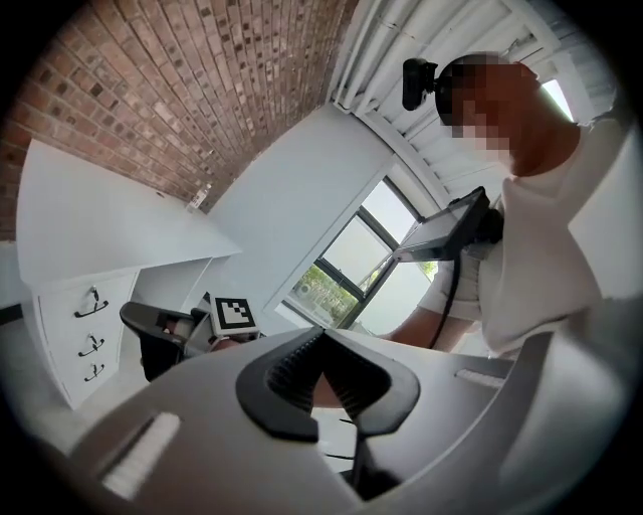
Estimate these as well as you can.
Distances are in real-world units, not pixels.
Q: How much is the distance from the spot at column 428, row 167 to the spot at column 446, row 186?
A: 0.39 meters.
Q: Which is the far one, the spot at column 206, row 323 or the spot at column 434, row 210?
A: The spot at column 434, row 210.
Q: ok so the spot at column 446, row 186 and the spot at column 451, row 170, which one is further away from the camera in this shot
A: The spot at column 446, row 186.
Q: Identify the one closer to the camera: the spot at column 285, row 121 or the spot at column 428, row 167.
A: The spot at column 285, row 121.
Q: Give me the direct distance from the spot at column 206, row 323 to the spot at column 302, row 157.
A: 1.72 meters.
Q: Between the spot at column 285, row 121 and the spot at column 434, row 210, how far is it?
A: 2.19 meters.
